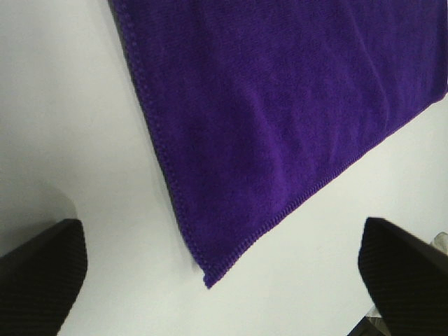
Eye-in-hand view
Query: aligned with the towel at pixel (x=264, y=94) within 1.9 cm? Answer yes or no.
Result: no
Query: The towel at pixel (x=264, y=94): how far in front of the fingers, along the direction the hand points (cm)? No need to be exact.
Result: ~7 cm
